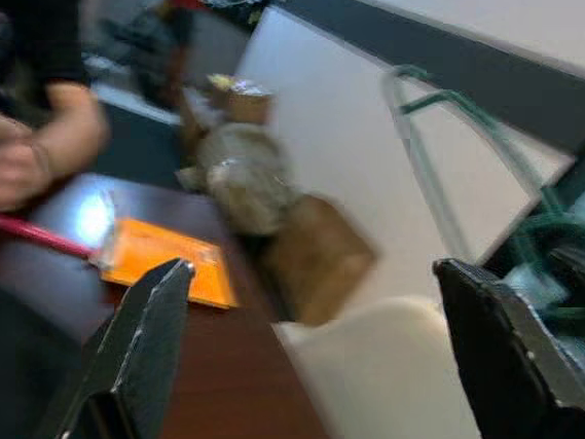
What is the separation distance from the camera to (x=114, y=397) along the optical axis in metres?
0.065

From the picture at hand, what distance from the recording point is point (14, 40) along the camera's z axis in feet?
2.141

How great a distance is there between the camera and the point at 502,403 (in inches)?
3.15

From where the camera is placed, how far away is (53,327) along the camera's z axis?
0.327m

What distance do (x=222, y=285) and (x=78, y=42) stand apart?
0.472 m

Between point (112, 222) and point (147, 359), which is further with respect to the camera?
point (112, 222)

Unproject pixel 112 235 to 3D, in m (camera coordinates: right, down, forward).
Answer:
(-0.200, 0.018, 0.458)

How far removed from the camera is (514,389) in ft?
0.249

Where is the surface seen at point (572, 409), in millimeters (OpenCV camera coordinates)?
(42, 29, 64)

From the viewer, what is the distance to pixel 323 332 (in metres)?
0.681

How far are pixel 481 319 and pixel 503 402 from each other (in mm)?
16

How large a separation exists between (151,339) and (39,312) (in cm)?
31.2

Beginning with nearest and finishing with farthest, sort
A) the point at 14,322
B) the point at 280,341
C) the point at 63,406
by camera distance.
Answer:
the point at 63,406, the point at 14,322, the point at 280,341

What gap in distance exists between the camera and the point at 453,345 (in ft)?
0.338

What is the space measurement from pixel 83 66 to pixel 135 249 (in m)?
0.370

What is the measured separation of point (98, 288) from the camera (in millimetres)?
407

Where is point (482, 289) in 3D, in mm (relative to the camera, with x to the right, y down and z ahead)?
(40, 15, 89)

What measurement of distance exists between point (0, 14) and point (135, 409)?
76.9 cm

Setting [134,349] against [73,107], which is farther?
[73,107]

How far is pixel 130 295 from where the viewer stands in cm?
8.6

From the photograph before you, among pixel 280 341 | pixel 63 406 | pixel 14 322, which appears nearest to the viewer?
pixel 63 406

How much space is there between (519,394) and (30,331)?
1.138ft

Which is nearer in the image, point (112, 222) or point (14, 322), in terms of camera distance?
point (14, 322)
